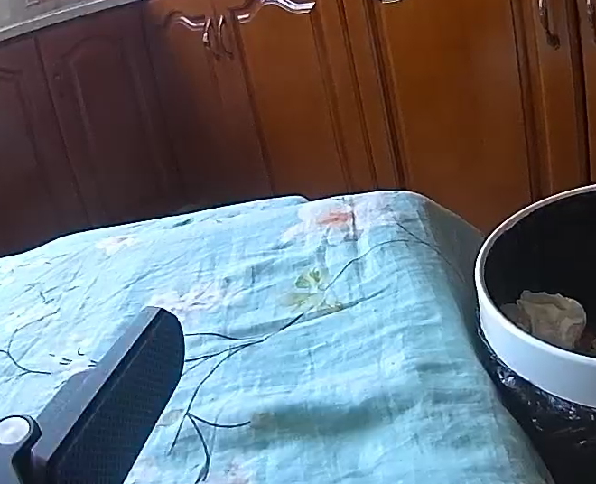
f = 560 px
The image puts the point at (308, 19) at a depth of 0.99 m.
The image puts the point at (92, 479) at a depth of 0.08 m.
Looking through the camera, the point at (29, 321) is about 0.42 m away.
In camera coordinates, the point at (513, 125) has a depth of 0.77 m.
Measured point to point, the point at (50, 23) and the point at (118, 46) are 0.23 m apart.
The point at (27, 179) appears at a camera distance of 1.44 m.
